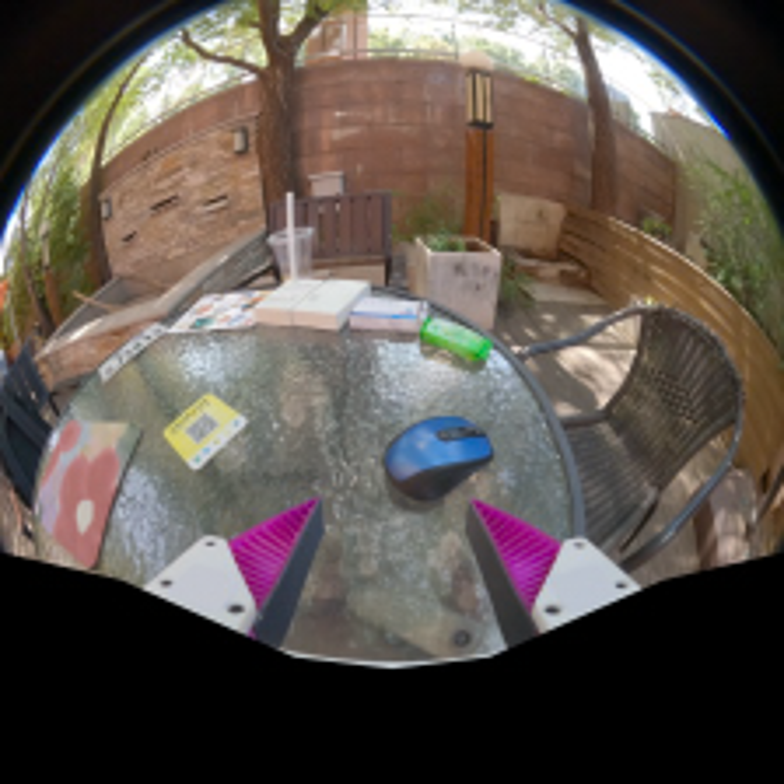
Edge to edge, how wide is the small dark mouse?
[1] 2.2 in
[2] 1.3 in
1
If I'm looking through this camera, how far away is the small dark mouse?
[1] 3.4 in
[2] 5.5 in
[3] 8.7 in
[4] 13.8 in
3
